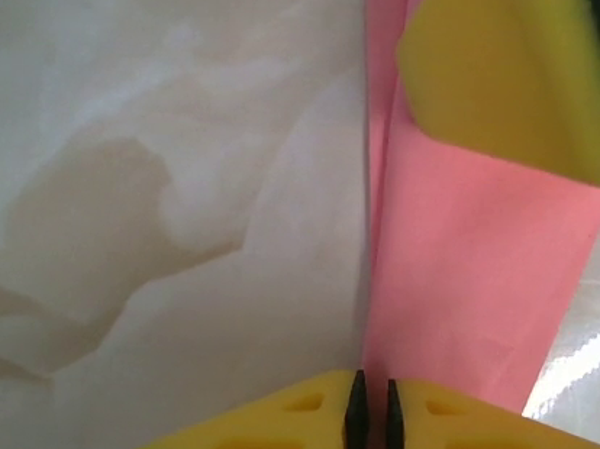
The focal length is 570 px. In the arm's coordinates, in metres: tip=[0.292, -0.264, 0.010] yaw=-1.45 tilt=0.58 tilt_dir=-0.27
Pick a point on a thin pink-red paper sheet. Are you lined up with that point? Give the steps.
Thin pink-red paper sheet: at (477, 265)
Spot straight below the gripper: (377, 404)
Error right in the picture ≈ 0.017 m
Error up in the picture ≈ 0.023 m
Picture right, in the arm's axes = (cos(yaw), sin(yaw)) = (cos(-1.45), sin(-1.45)) = (0.121, -0.993)
Picture up, in the arm's axes = (-sin(yaw), cos(yaw)) = (0.993, 0.121)
Move = error right · picture right + error up · picture up = 0.017 · (0.121, -0.993) + 0.023 · (0.993, 0.121) = (0.025, -0.014) m
Goal = tip + move = (0.292, -0.264) + (0.025, -0.014) = (0.317, -0.278) m
Distance to move = √(0.025² + (-0.014)²) = 0.029 m
Lined up (within 0.02 m)? 0.029 ≥ 0.02, so no
